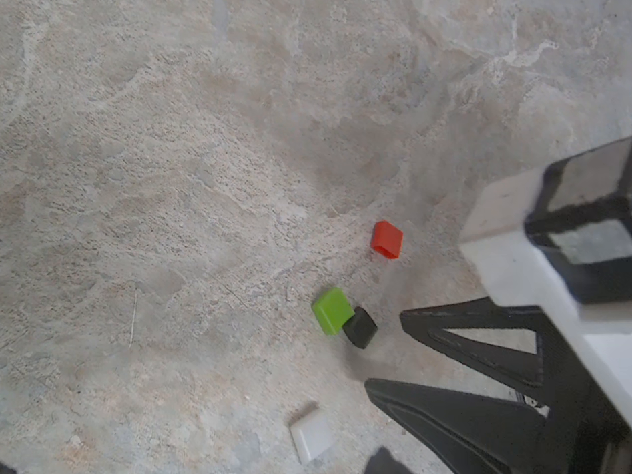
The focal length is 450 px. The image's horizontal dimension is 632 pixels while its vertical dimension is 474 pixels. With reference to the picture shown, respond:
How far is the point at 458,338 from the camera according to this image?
0.248 meters

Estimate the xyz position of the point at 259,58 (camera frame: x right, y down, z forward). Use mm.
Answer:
(-32, -92, 246)

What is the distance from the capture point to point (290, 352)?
0.230m

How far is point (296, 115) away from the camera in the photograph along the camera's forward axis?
10.10 inches

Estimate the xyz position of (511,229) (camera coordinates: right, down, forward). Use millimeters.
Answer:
(52, -2, 147)

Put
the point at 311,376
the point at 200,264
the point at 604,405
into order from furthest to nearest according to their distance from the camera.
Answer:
the point at 311,376, the point at 200,264, the point at 604,405

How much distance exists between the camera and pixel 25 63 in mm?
163

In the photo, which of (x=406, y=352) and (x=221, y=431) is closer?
(x=221, y=431)

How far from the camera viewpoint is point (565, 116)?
448 mm

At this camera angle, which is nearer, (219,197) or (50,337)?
(50,337)

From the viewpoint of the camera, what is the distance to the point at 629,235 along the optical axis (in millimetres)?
133

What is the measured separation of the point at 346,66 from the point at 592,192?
7.14 inches

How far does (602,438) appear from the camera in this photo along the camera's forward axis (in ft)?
0.590

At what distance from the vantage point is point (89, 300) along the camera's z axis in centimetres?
16.8

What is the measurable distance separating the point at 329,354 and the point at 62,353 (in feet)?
0.446

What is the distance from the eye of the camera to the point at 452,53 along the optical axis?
358 mm

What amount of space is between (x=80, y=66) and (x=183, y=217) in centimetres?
8.0

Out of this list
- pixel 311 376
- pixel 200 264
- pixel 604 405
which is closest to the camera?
pixel 604 405

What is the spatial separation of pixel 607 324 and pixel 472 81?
0.259m

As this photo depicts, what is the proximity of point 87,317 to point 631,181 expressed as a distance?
0.576 feet

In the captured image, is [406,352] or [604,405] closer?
[604,405]

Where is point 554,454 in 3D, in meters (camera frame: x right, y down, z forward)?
(0.075, 0.067, 0.177)

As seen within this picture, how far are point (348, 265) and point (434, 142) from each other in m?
0.116
